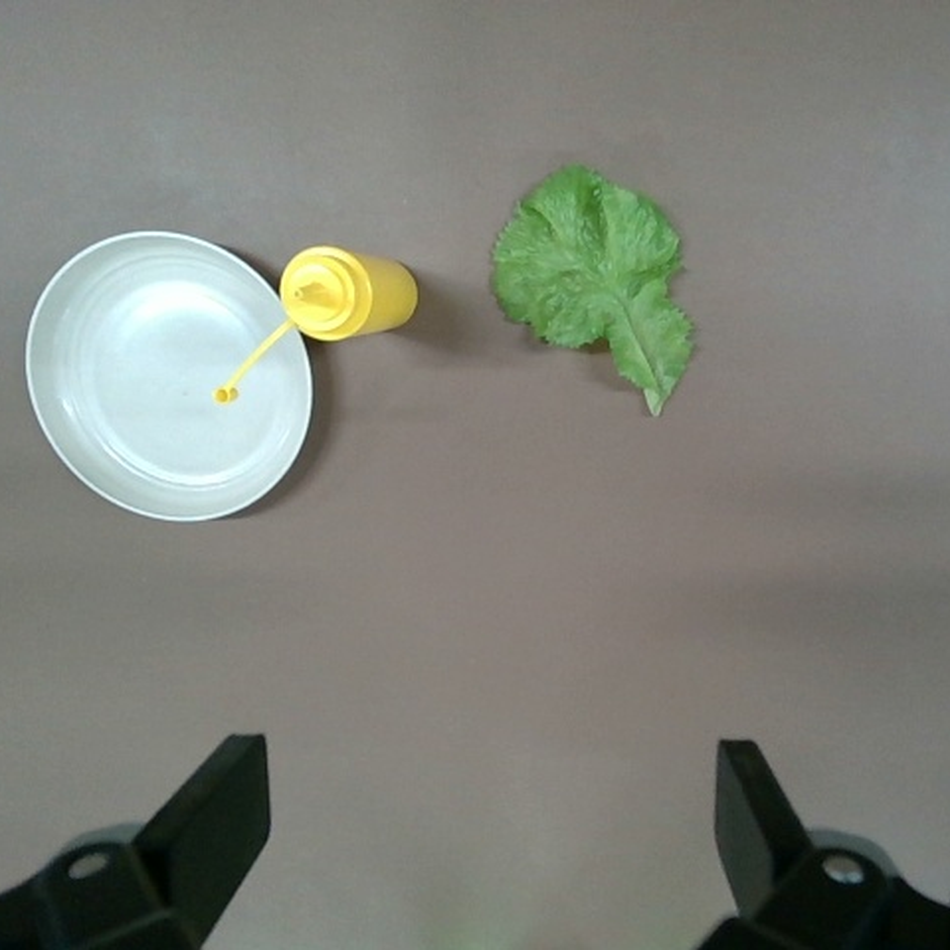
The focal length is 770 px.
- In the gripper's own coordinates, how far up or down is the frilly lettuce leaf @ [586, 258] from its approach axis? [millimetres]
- 165mm up
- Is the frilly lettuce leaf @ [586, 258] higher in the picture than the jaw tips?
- yes
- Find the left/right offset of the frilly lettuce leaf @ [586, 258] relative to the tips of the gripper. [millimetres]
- 39mm to the right
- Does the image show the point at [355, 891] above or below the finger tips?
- below
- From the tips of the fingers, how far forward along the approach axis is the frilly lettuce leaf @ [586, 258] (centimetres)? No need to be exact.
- 37cm
